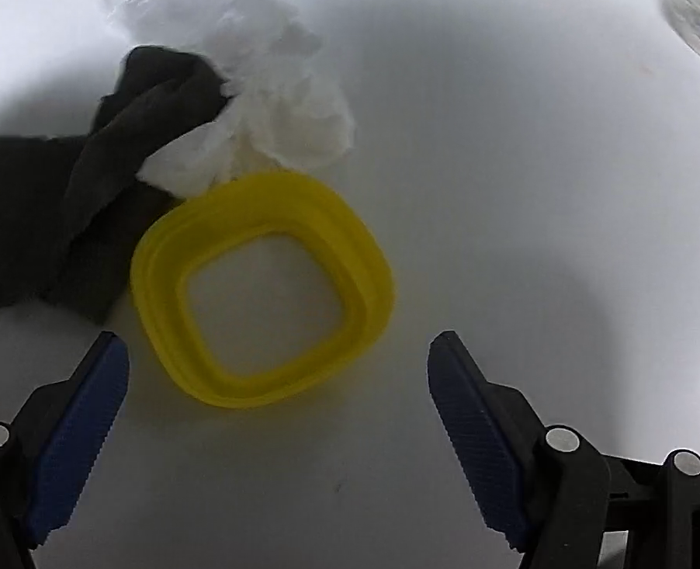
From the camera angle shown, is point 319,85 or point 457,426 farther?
point 319,85

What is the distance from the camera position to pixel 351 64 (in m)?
0.21

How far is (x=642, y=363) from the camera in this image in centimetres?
15.1

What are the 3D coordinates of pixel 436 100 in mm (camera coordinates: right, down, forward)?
(42, -83, 206)

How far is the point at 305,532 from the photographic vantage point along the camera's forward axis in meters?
0.12

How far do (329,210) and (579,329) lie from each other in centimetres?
9.8

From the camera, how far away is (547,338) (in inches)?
6.07

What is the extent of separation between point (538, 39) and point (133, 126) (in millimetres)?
233

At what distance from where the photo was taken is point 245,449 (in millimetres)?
131

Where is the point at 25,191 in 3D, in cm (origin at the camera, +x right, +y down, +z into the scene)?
(-11.9, -3.2, 14.4)

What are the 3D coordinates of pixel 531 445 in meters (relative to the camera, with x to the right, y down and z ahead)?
(0.034, 0.030, 0.081)

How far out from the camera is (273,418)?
13.6cm

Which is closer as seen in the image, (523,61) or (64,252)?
(64,252)

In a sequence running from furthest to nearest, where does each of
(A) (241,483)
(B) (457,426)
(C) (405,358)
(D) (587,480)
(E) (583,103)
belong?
(E) (583,103), (C) (405,358), (A) (241,483), (B) (457,426), (D) (587,480)

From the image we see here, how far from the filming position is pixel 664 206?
7.38 inches

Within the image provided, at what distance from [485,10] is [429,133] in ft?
0.42

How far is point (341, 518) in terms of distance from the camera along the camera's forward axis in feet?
0.41

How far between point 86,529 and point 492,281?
0.15 metres

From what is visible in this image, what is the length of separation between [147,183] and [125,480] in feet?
0.30

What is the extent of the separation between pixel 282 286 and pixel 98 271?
60 mm

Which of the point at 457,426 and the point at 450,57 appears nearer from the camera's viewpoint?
the point at 457,426

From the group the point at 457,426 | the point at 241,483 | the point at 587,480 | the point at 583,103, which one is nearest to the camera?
the point at 587,480

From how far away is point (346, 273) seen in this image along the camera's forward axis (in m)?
0.15
